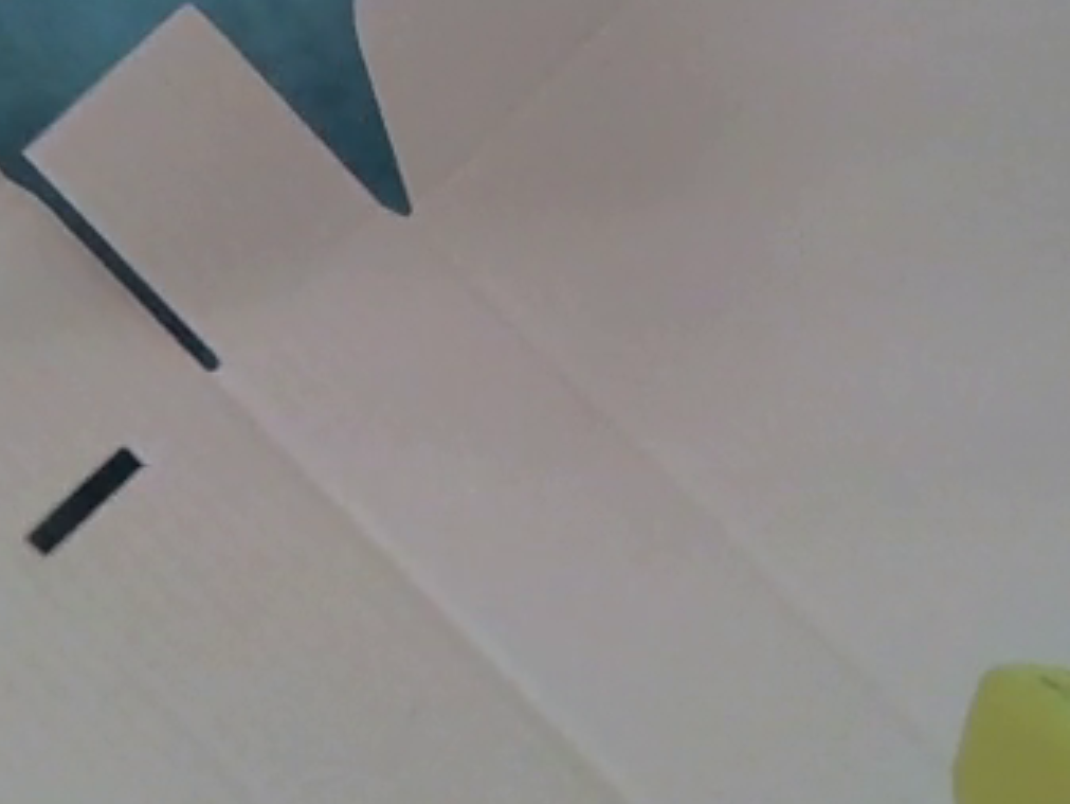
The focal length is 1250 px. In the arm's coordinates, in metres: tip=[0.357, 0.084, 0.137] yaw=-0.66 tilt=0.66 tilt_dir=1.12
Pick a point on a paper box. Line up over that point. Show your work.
Paper box: pixel (623, 456)
Going straight down, the gripper lands at: (494, 600)
Offset right in the image ≈ 0.022 m
Offset up in the image ≈ 0.024 m
Image right, in the arm's axes = (cos(yaw), sin(yaw)) = (cos(-0.66), sin(-0.66)) = (0.790, -0.613)
Image up, in the arm's axes = (-sin(yaw), cos(yaw)) = (0.613, 0.790)
Move = offset right * image right + offset up * image up = 0.022 * (0.790, -0.613) + 0.024 * (0.613, 0.790) = (0.032, 0.005) m
New position = tip + move = (0.357, 0.084) + (0.032, 0.005) = (0.389, 0.089) m
Length of the move = sqrt(0.032^2 + 0.005^2) = 0.032 m
Lined up before moving (within 0.02 m)? 0.032 >= 0.02, so no
